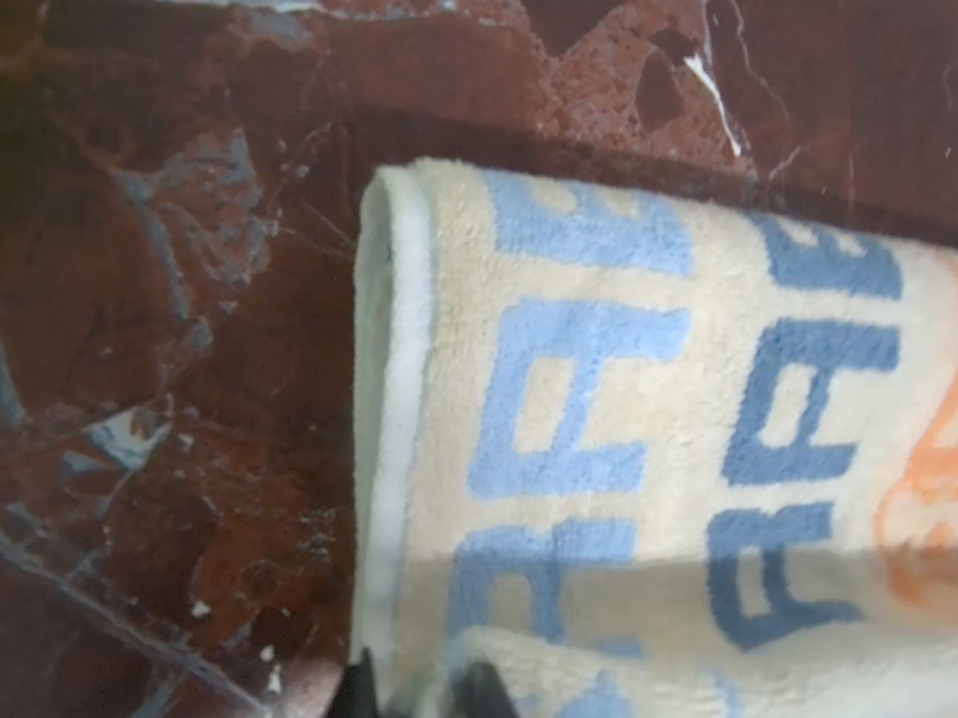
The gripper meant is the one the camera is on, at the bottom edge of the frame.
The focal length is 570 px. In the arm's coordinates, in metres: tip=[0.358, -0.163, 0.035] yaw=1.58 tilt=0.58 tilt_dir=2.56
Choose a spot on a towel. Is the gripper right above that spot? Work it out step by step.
Towel: pixel (756, 439)
Spot straight below the gripper: (416, 703)
Error right in the image ≈ 0.079 m
Error up in the image ≈ 0.037 m
Image right, in the arm's axes = (cos(yaw), sin(yaw)) = (cos(1.58), sin(1.58)) = (-0.009, 1.000)
Image up, in the arm's axes = (-sin(yaw), cos(yaw)) = (-1.000, -0.009)
Move = error right · image right + error up · image up = 0.079 · (-0.009, 1.000) + 0.037 · (-1.000, -0.009) = (-0.038, 0.079) m
Target = tip + move = (0.358, -0.163) + (-0.038, 0.079) = (0.320, -0.084) m
Length of the move = √((-0.038)² + 0.079²) = 0.088 m
Lined up (within 0.02 m)? 0.088 ≥ 0.02, so no
